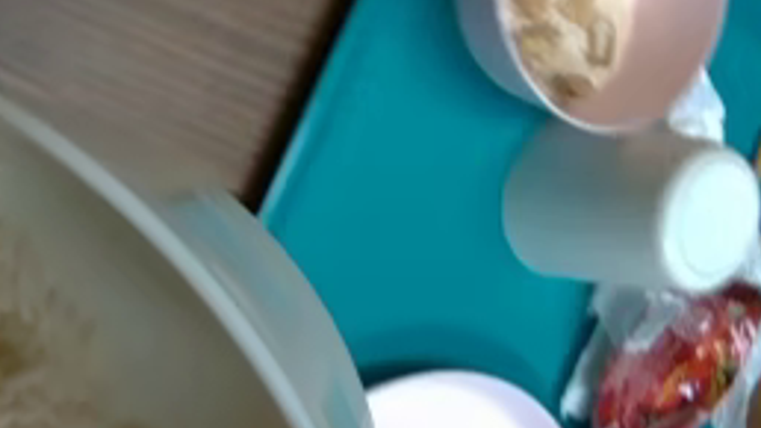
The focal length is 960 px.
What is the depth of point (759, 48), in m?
0.474
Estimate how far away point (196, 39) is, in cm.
33.4
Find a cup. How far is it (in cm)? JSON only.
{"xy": [632, 211], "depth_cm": 35.8}
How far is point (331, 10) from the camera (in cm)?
35.9
